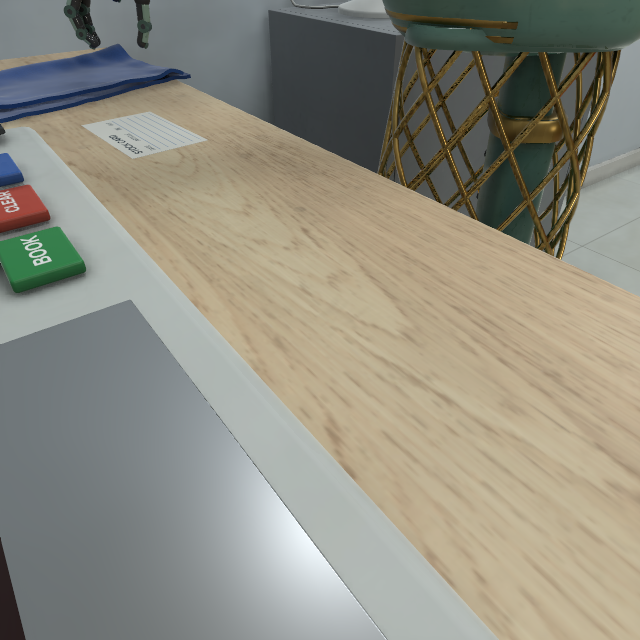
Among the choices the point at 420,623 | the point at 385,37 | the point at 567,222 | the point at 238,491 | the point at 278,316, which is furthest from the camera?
the point at 385,37

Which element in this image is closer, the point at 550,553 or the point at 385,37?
the point at 550,553

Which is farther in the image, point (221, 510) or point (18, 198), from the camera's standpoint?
point (18, 198)

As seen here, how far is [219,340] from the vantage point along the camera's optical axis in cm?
17.1

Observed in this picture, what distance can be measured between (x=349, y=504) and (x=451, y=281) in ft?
0.674

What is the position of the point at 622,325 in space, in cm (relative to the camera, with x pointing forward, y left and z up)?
(27.0, -15.5, -0.3)

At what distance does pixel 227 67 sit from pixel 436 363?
1246mm

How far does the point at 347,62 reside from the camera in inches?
42.90

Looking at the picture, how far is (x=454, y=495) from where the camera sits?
191 mm

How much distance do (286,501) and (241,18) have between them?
4.477 ft

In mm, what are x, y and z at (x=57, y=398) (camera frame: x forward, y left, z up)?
(148, 74, -22)

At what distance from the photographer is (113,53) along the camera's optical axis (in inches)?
29.24

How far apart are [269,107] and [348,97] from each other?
0.348m

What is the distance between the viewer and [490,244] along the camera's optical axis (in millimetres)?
338

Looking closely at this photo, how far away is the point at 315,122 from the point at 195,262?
1033 mm

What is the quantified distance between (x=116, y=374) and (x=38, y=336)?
0.118 feet

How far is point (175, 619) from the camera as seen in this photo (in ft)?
0.331

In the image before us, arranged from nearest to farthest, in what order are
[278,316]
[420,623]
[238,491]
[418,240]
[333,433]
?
[420,623], [238,491], [333,433], [278,316], [418,240]

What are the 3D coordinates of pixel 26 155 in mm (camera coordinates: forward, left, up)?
(307, 171, 96)

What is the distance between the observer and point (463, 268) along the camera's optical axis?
0.315 metres

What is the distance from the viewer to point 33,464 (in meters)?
0.130

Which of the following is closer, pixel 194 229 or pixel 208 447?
pixel 208 447

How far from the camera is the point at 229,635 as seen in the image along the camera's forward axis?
99mm
